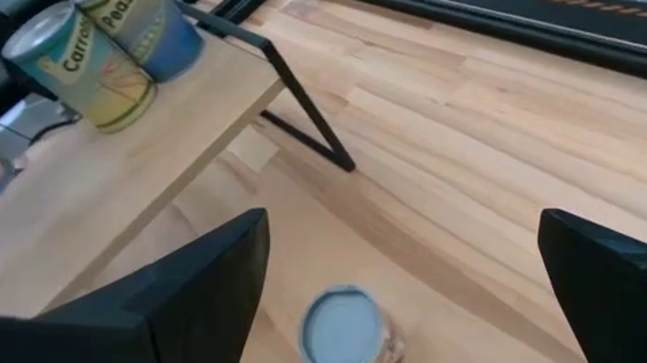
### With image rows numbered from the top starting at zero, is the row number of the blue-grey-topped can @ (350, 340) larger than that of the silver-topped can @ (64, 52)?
Yes

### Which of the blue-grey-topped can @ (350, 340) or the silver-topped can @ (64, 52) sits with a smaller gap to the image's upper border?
The silver-topped can

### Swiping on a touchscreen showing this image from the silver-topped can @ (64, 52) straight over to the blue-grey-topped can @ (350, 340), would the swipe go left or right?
Right

